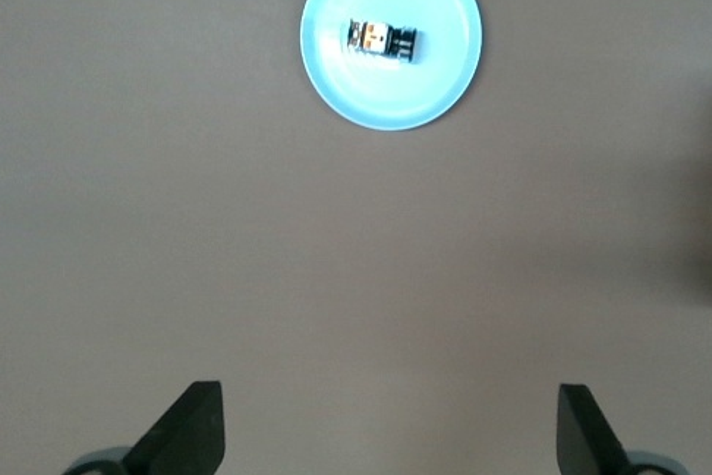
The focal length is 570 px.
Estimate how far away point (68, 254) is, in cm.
66.0
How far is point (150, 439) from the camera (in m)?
0.119
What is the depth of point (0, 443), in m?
0.712
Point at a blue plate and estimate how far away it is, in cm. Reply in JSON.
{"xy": [393, 96], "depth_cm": 59.6}
